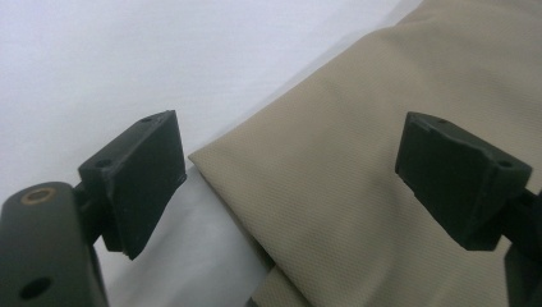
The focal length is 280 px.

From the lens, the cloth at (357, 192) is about 0.108 meters away.
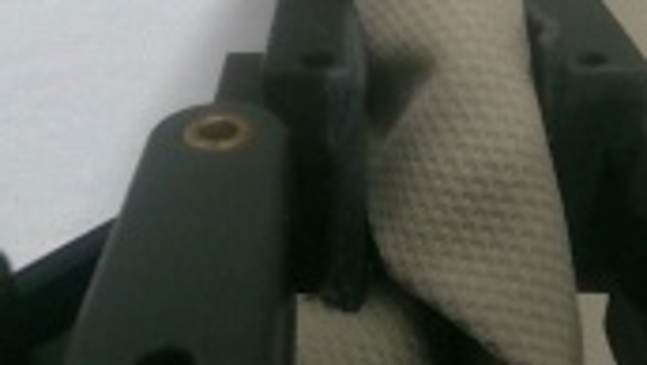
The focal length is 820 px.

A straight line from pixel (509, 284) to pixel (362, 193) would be 0.018 meters long.
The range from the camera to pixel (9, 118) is 0.138 meters.
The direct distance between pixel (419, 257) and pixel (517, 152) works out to 0.015 meters.
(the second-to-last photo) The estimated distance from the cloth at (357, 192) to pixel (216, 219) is 0.058 meters.
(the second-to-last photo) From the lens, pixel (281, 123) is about 0.114 meters away.
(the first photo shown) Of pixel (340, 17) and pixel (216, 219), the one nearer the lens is pixel (216, 219).
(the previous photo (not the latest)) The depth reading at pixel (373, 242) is 0.103 meters.
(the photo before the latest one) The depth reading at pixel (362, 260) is 0.100 meters.
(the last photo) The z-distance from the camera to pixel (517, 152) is 0.082 meters.
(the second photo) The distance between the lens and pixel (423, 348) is 0.086 meters.
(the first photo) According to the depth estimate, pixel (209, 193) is 0.117 meters from the camera.
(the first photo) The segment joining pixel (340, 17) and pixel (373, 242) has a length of 0.117 meters.
